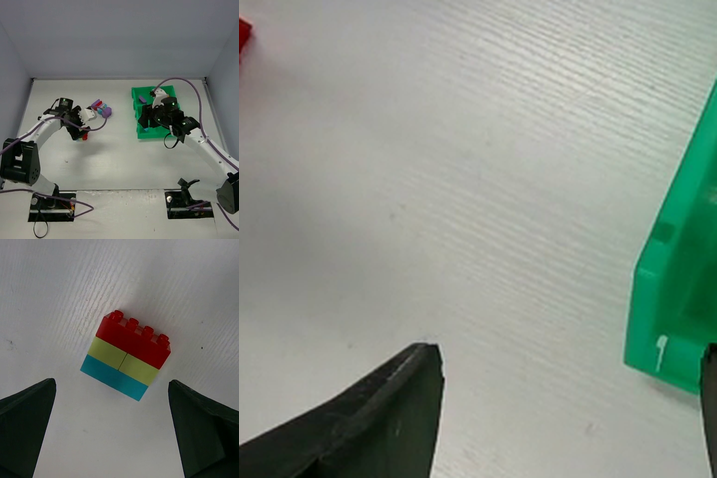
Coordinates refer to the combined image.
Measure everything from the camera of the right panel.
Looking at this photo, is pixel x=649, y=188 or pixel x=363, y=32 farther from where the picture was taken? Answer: pixel x=363, y=32
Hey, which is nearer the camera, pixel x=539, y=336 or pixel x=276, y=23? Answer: pixel x=539, y=336
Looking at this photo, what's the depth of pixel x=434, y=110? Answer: 14.7 inches
